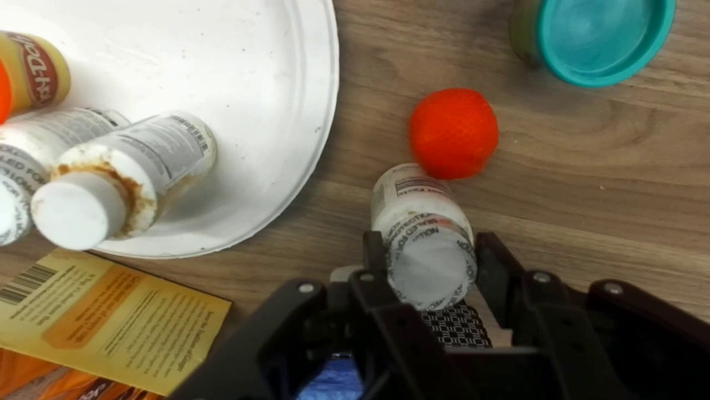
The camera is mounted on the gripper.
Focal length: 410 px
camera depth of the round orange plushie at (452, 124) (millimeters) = 185
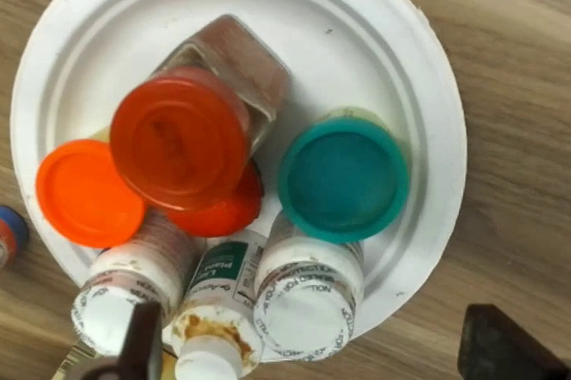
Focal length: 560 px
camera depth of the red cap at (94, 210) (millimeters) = 253
